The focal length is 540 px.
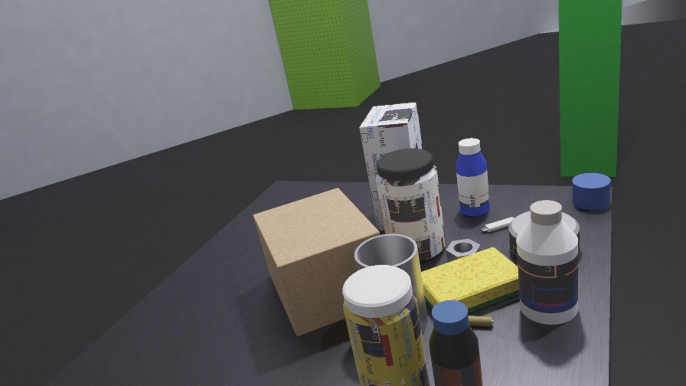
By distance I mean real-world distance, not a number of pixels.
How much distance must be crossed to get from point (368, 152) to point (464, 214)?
18.1 cm

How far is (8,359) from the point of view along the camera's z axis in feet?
6.059

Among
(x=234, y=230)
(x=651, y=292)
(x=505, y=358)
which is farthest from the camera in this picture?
(x=651, y=292)

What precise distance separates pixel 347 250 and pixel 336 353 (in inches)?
4.50

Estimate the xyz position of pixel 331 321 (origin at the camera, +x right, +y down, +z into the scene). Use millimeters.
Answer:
(-14, 152, 644)

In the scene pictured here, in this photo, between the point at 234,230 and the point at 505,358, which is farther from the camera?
the point at 234,230

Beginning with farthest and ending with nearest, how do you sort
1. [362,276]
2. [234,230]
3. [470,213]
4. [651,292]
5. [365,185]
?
1. [651,292]
2. [365,185]
3. [234,230]
4. [470,213]
5. [362,276]

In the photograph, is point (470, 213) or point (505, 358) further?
point (470, 213)

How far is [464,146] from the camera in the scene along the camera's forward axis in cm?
77.4

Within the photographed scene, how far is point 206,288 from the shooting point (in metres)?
0.767

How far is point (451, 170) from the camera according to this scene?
2.555 metres

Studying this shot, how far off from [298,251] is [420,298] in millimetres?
146

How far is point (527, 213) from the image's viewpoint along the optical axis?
0.723m

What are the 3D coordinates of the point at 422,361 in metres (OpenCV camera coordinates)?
(0.072, 0.153, 0.494)

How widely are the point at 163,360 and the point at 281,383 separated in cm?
16.3

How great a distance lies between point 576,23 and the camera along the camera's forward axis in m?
2.001

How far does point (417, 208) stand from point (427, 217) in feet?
0.066

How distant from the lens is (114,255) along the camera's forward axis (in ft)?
7.886

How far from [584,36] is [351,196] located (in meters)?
1.499

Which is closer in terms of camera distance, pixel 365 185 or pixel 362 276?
pixel 362 276

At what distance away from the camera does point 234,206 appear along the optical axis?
2.640 meters

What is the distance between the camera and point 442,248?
734 millimetres

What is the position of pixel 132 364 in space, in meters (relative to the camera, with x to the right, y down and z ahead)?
(-0.250, 0.205, 0.645)
